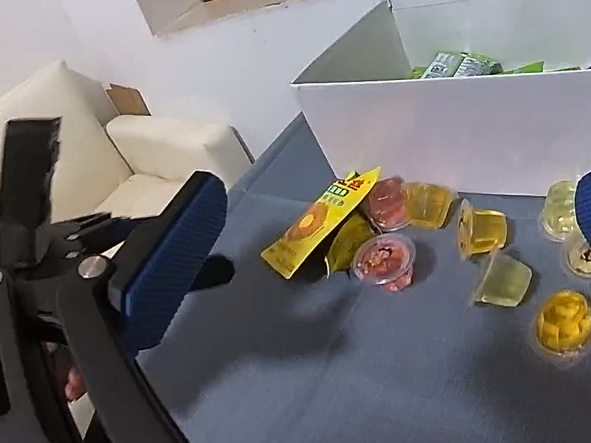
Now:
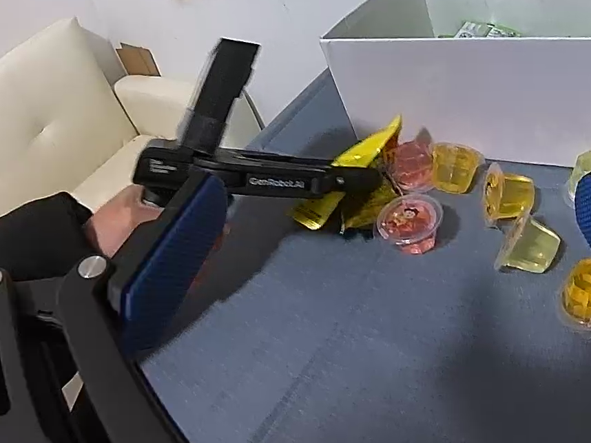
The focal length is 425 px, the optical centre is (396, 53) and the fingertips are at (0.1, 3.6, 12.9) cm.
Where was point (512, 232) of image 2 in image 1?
[485, 267]
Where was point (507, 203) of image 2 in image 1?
[479, 238]
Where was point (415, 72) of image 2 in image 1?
[386, 114]
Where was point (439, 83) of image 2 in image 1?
[410, 124]
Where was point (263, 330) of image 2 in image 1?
[250, 367]
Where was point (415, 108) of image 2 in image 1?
[388, 149]
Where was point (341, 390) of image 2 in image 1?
[326, 423]
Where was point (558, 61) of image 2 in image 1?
[521, 98]
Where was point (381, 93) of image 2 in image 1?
[355, 135]
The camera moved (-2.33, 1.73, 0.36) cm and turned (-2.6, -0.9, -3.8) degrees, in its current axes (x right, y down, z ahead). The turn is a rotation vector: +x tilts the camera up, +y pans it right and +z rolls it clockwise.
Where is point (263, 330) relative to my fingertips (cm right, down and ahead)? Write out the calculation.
In image 1: (250, 367)
Lens distortion: too large to triangulate
Estimated depth ≈ 24.8 cm
Right of the camera ≈ -9.6 cm
Down from the camera ≈ 20.0 cm
From the fingertips = (right, down, depth) − fingertips = (-9.6, 20.0, 24.8) − (0.1, 3.6, 12.9) = (-9.7, 16.4, 11.9) cm
Is that point where the fingertips would close? no
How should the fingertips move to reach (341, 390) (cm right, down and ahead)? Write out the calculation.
In image 1: (326, 423)
Lens distortion: too large to triangulate
Estimated depth ≈ 19.8 cm
Right of the camera ≈ -3.3 cm
Down from the camera ≈ 20.6 cm
From the fingertips = (right, down, depth) − fingertips = (-3.3, 20.6, 19.8) − (0.1, 3.6, 12.9) = (-3.4, 17.0, 6.9) cm
Is that point where the fingertips would close? no
